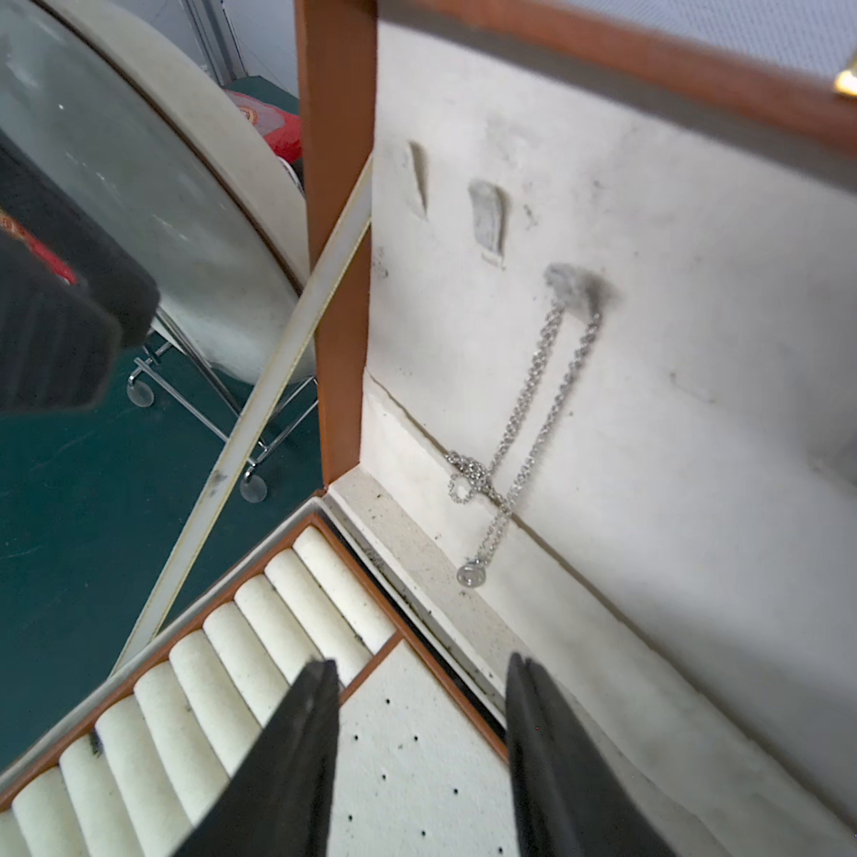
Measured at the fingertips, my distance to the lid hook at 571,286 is eight centimetres.
